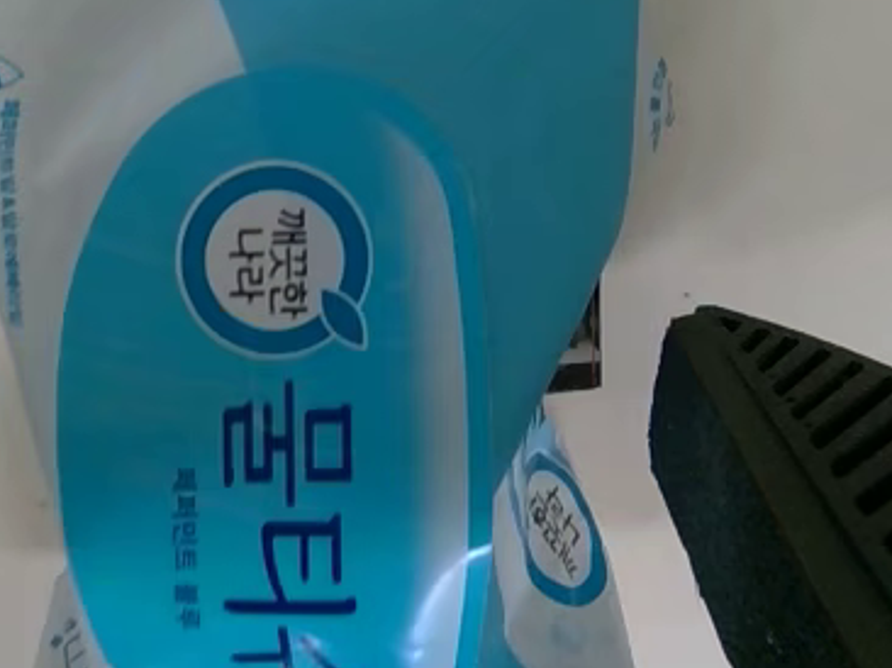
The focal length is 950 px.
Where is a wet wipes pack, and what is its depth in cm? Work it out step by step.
Position in the image: (291, 108)
Edge pixels: (10, 336), (594, 280)
Apparent size = √((594 - 10)² + (336 - 280)²) = 587 px
Real size ≈ 6.2 cm
Distance = focal length × real size / apparent size = 950 × 6.2 / 587 = 10.0 cm
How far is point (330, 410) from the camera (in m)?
0.095
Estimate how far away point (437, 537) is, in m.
0.096
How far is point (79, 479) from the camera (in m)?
0.097
